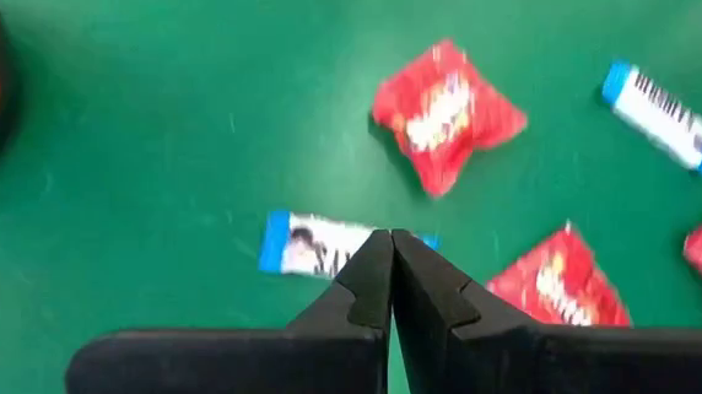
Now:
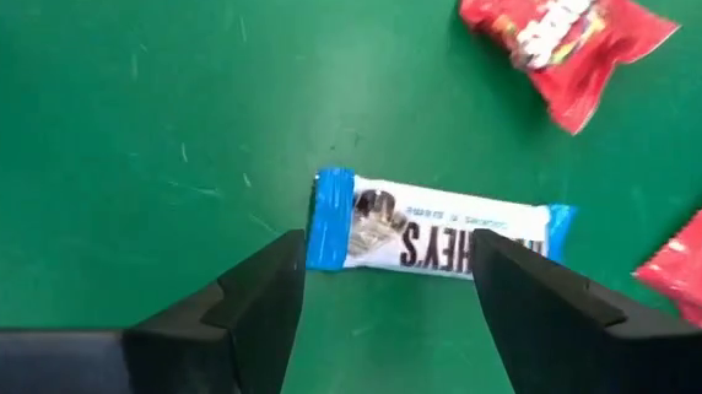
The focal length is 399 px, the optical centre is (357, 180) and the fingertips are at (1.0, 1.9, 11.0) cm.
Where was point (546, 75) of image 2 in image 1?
[425, 157]
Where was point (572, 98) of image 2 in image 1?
[441, 172]
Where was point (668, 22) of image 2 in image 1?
[522, 117]
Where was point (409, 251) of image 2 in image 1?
[320, 264]
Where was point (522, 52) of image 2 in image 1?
[410, 141]
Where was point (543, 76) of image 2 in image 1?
[422, 158]
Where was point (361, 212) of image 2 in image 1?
[294, 240]
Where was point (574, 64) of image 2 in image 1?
[445, 149]
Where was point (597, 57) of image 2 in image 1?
[462, 143]
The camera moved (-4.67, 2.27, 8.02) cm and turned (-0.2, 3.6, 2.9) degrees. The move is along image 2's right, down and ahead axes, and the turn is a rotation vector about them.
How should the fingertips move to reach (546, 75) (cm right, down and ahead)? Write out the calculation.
Same point in image 1: (425, 157)
Lens distortion: small
Corrected for the turn = (425, 157) rotated by (0.2, -3.6, -2.9) degrees = (398, 153)
Disparity in x = 398 - 546 = -148 px
Pixels from centre = 398 - 357 = 41 px
Depth = (focal length · move right - pixels from centre · move ahead) / disparity = (399 · (-4.67) - 41 · 8.02) / (-148) = (-1863.33 - 328.82) / (-148) = -2192.15 / (-148) = 14.8 cm
Right of the camera = (x - centre x) · depth / focal length = (546 - 357) · 14.8 / 399 = 7.0 cm
Down from the camera = (y - centre y) · depth / focal length = (75 - 180) · 14.8 / 399 = -3.9 cm
From the fingertips = (right, down, depth) - fingertips = (7.0, -3.9, 14.8) - (1.0, 1.9, 11.0) = (6.0, -5.8, 3.8) cm
Between the fingers? no
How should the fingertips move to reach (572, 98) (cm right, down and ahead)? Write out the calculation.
Same point in image 1: (441, 172)
Lens distortion: small
Corrected for the turn = (441, 172) rotated by (0.2, -3.6, -2.9) degrees = (415, 167)
Disparity in x = 415 - 572 = -157 px
Pixels from centre = 415 - 357 = 58 px
Depth = (focal length · move right - pixels from centre · move ahead) / disparity = (399 · (-4.67) - 58 · 8.02) / (-157) = (-1863.33 - 465.16) / (-157) = -2328.49 / (-157) = 14.8 cm
Right of the camera = (x - centre x) · depth / focal length = (572 - 357) · 14.8 / 399 = 8.0 cm
Down from the camera = (y - centre y) · depth / focal length = (98 - 180) · 14.8 / 399 = -3.0 cm
From the fingertips = (right, down, depth) - fingertips = (8.0, -3.0, 14.8) - (1.0, 1.9, 11.0) = (7.0, -4.9, 3.8) cm
Between the fingers? no
